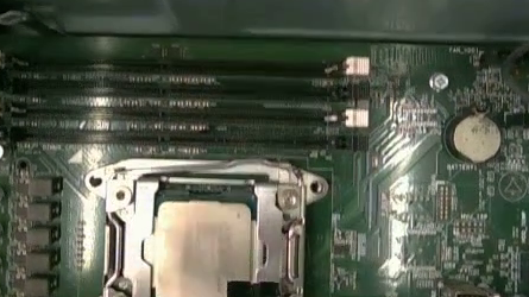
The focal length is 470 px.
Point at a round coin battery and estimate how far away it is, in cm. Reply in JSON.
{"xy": [476, 137], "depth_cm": 19.5}
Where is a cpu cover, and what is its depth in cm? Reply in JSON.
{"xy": [203, 179], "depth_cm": 19.7}
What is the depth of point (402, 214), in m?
0.200
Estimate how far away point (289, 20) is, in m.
0.182
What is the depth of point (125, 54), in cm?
20.2
